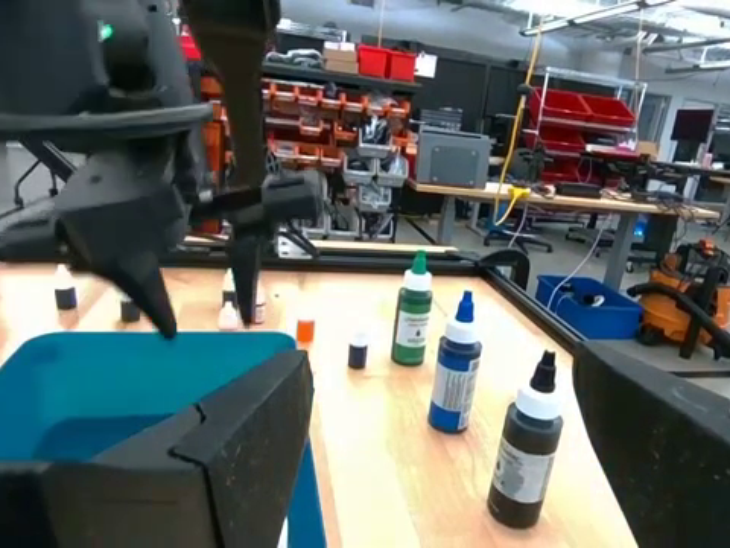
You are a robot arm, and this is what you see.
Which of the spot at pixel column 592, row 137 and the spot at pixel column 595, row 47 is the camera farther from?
the spot at pixel column 595, row 47
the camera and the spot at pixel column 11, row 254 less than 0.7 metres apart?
yes
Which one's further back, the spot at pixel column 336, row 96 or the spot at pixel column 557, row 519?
the spot at pixel column 336, row 96
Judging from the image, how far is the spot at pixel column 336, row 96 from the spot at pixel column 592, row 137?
2.28 metres
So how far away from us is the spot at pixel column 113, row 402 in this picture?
0.39 metres
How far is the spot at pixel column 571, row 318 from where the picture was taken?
2.50 metres
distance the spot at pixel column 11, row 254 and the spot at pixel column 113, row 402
0.15 metres
